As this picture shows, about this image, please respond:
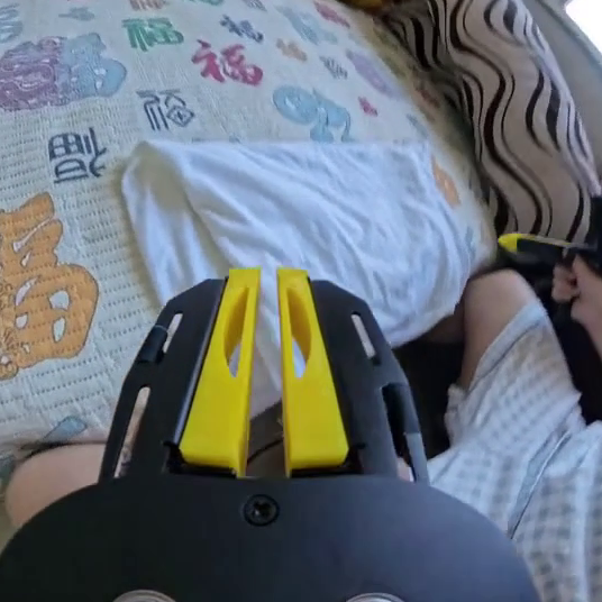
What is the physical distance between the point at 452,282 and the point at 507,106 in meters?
0.451

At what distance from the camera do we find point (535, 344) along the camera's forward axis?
385 millimetres

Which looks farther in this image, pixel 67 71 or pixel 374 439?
pixel 67 71

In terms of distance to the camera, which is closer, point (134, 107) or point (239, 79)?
point (134, 107)

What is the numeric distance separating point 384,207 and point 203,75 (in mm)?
301

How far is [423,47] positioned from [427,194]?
68.0 centimetres

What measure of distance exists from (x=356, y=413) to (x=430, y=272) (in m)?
0.412

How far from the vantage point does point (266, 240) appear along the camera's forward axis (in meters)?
0.307

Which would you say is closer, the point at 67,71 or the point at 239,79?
the point at 67,71

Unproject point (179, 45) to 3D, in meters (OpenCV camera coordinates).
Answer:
(-0.163, -0.348, 0.318)

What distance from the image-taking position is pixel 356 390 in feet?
0.254

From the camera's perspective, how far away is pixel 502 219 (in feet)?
1.981

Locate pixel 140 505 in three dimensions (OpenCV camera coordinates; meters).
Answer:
(-0.028, 0.039, 0.047)

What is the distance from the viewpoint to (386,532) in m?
0.047

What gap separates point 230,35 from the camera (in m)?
0.370

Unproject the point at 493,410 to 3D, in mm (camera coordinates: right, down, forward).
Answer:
(227, 133, 327)

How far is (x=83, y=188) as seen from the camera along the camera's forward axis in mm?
229

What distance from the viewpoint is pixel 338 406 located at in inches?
2.92

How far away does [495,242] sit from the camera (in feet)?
1.967

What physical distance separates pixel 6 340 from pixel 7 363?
0.057ft

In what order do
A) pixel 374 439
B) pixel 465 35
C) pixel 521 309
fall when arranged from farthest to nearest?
1. pixel 465 35
2. pixel 521 309
3. pixel 374 439

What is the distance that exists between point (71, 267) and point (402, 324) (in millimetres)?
383

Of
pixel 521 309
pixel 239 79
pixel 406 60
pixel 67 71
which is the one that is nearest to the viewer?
pixel 67 71
